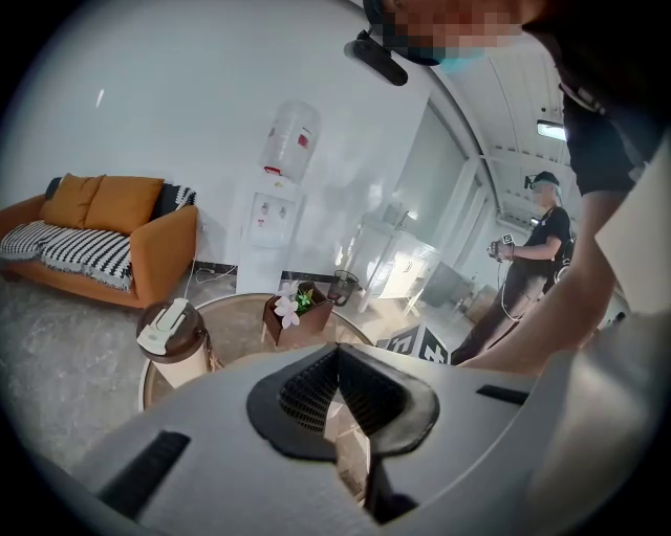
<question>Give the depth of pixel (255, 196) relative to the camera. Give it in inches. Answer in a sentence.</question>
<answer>From the lens, pixel (255, 196) is about 30.9 inches away.</answer>
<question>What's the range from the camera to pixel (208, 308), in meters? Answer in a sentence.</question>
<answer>In this image, the depth of pixel (208, 308) is roughly 0.377 meters.</answer>
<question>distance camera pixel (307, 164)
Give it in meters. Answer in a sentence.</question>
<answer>From the viewpoint of this photo, pixel (307, 164) is 1.093 meters away.</answer>
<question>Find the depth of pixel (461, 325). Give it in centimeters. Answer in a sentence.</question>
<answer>The depth of pixel (461, 325) is 203.5 centimeters.</answer>
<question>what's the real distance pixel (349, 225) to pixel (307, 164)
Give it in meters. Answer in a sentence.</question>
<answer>Measured in 3D, the distance from pixel (349, 225) to pixel (307, 164) is 0.676 meters.</answer>
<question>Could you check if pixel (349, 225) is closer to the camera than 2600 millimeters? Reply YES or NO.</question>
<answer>YES</answer>
